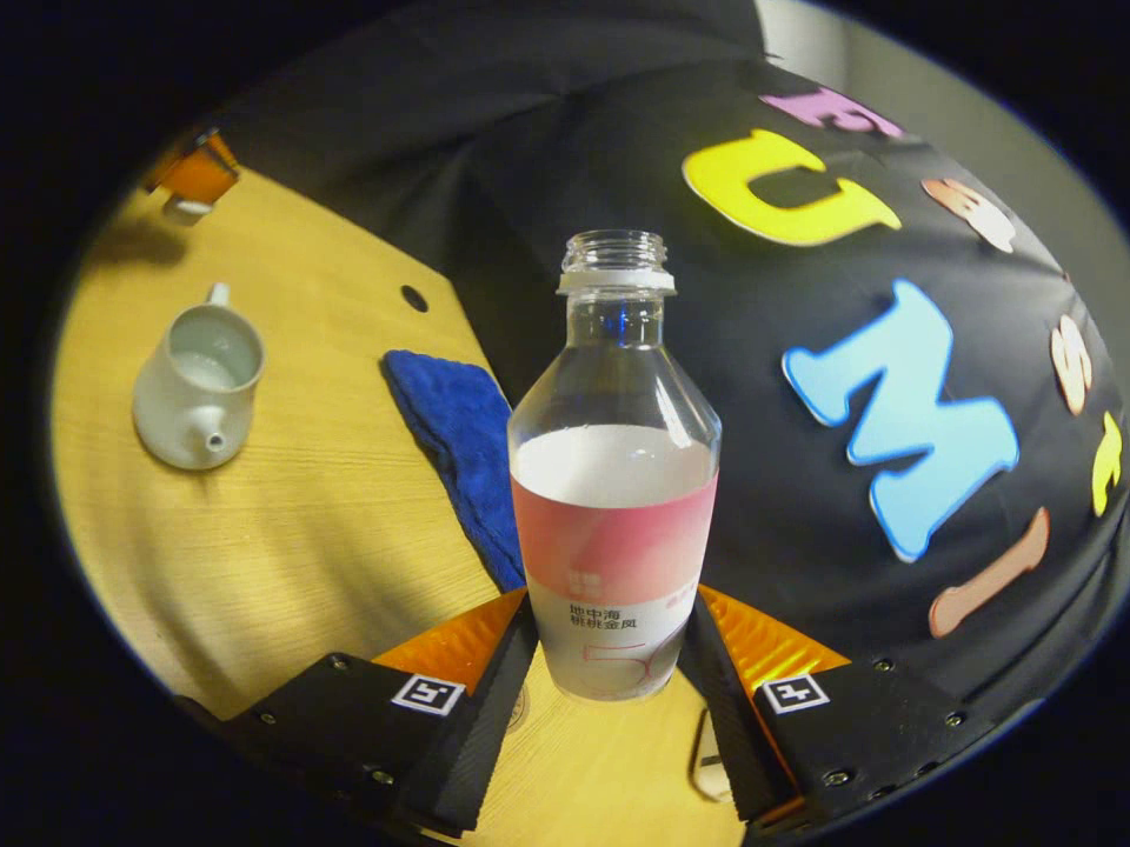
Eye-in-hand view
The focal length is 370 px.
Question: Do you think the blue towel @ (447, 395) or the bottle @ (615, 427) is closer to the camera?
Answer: the bottle

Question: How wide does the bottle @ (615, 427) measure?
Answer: around 4.9 centimetres

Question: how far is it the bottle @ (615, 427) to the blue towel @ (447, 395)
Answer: around 32.3 centimetres

